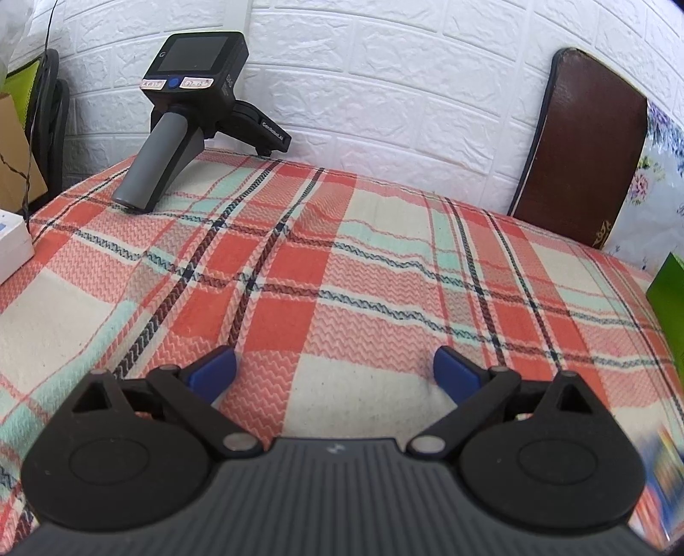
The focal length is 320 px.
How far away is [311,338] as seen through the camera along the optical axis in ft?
0.50

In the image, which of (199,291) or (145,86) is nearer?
(199,291)

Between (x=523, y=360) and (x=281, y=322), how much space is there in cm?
14.0

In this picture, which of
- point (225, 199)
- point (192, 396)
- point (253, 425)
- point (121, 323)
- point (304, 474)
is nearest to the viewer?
point (304, 474)

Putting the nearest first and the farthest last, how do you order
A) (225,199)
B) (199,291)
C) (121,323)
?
(121,323) < (199,291) < (225,199)

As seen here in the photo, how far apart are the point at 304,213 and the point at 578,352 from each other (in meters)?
0.23

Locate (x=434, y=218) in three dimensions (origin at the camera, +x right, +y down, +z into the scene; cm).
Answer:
(9.5, -5.6, 28.8)

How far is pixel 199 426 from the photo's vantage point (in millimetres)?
65

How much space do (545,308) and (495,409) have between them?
0.18m

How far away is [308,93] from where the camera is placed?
330mm

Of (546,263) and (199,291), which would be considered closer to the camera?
(199,291)

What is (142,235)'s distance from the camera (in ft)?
0.64

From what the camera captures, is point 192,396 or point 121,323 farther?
point 121,323

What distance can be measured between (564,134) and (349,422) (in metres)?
0.40

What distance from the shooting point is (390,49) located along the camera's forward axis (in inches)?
11.30

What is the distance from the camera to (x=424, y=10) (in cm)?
25.1

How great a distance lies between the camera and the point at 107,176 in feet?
0.86

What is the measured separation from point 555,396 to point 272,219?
0.671 ft

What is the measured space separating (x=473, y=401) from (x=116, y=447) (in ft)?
0.29

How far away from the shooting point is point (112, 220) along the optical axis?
8.00 inches

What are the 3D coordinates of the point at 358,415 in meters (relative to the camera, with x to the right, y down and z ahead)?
(0.011, 0.057, 0.123)

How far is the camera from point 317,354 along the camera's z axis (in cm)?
14.4

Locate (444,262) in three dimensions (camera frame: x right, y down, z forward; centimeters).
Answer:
(8.3, -1.1, 22.8)
